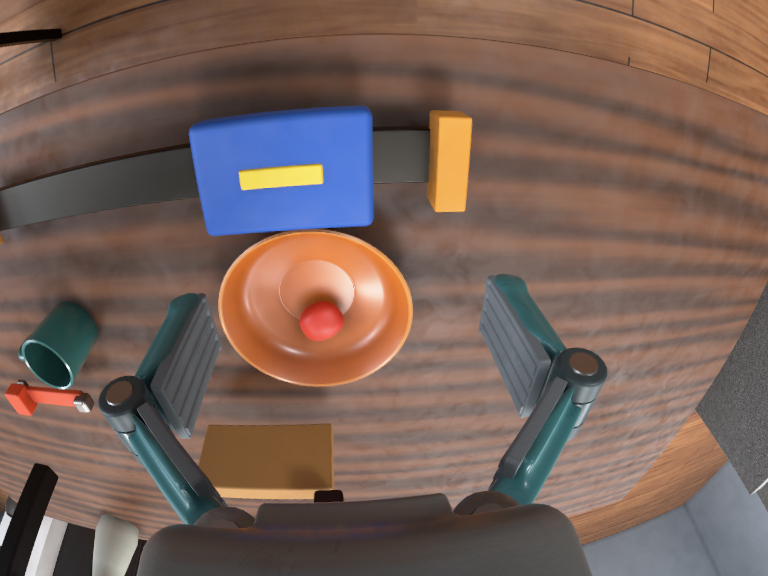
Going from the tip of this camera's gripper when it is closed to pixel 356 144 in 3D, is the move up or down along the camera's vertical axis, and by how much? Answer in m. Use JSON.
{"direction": "up", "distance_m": 0.105}

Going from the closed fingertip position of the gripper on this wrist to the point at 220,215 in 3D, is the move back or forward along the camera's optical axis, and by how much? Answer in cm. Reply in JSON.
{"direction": "forward", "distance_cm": 13.5}

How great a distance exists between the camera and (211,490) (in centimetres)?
7.1

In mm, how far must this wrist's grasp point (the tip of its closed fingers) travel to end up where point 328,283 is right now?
252

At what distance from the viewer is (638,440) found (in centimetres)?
67.9

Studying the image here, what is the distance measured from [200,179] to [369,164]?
12.2cm

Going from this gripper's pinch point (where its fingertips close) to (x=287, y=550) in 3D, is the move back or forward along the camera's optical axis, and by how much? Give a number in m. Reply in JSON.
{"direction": "back", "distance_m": 0.090}

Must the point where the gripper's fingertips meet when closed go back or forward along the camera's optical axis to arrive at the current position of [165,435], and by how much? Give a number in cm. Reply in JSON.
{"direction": "back", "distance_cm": 6.0}

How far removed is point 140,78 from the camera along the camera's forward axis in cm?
25.9

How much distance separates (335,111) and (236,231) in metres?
0.115

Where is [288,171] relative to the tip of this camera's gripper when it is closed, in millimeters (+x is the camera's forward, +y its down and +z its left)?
(121, -88, 53)

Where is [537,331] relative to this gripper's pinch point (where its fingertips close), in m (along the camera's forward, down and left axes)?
(-0.031, 0.004, -0.056)

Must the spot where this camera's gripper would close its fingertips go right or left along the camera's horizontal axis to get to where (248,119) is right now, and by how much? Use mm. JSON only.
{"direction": "left", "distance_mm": 79}

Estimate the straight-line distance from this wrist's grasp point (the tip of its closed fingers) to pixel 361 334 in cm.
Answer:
27.8

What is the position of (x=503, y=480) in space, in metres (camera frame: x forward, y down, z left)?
(0.075, 0.042, -0.026)

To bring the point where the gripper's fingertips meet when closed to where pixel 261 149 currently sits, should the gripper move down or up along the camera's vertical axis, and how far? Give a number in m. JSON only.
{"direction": "up", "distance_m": 0.103}

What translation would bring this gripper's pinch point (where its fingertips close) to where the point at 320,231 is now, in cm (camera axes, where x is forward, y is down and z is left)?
(16.9, -5.3, 3.7)

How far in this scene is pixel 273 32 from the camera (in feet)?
2.770

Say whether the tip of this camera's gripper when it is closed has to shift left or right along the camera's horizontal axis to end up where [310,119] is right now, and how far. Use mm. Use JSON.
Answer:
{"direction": "left", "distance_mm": 36}

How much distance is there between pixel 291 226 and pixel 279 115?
0.270ft
